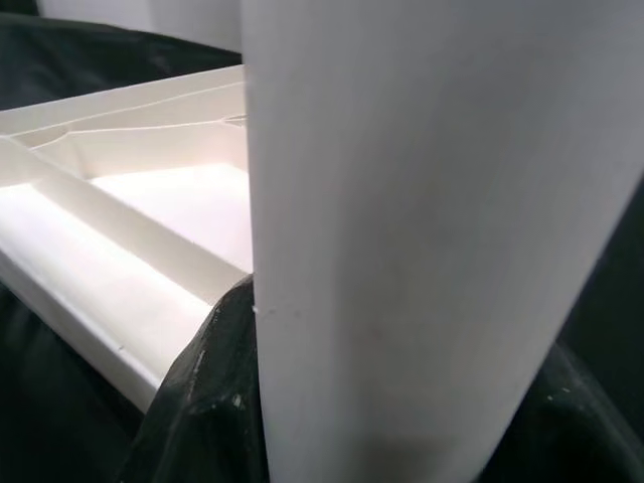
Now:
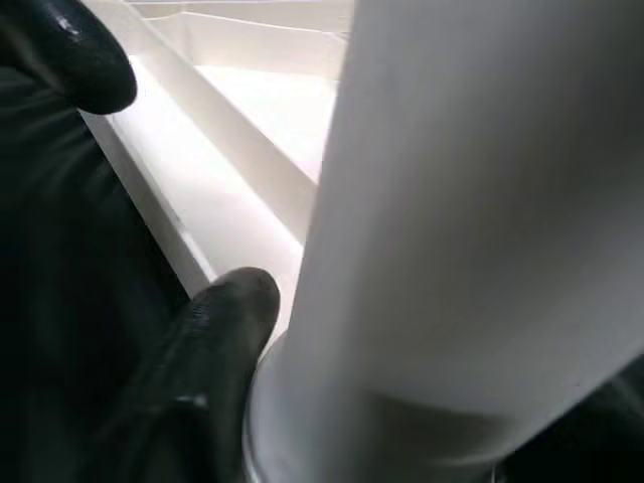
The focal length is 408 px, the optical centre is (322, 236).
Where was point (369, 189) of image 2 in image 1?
[275, 335]
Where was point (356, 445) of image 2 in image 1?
out of view
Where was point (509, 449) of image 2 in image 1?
out of view
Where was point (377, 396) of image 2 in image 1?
out of view
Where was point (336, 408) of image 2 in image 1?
out of view
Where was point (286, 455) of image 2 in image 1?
out of view
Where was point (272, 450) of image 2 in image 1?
out of view
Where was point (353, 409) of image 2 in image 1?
out of view
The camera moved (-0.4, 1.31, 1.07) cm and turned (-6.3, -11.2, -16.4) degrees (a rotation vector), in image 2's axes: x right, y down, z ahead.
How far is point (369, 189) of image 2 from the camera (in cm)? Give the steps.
In image 1: (275, 335)
Lens distortion: small
With the camera's turn undone = (275, 335) rotated by (6.3, 11.2, 16.4) degrees = (335, 283)
Shift in y = 283 - 189 = 94 px
Pixels from centre = 283 - 236 = 47 px
Depth = (focal length * move down - pixels from centre * move ahead) / shift = (408 * 1.31 - 47 * 1.07) / 94 = (534.48 - 50.29) / 94 = 484.19 / 94 = 5.2 cm
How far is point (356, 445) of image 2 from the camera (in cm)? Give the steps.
In image 1: out of view, so can't triangulate
Depth: about 5.9 cm
